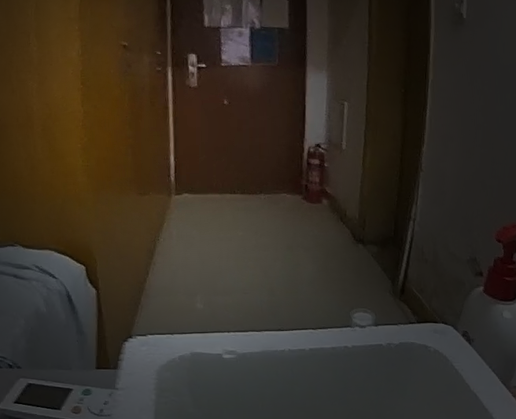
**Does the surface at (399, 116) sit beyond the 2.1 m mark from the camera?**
yep

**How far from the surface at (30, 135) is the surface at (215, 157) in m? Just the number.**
2.65

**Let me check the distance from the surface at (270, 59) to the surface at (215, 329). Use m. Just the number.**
2.40

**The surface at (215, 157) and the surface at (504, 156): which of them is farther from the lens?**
surface at (215, 157)

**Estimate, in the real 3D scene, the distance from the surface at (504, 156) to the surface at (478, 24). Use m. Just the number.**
0.49

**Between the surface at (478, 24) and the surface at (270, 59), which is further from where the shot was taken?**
surface at (270, 59)

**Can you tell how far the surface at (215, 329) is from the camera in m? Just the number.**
1.95

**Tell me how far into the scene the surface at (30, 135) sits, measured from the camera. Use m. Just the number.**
1.20

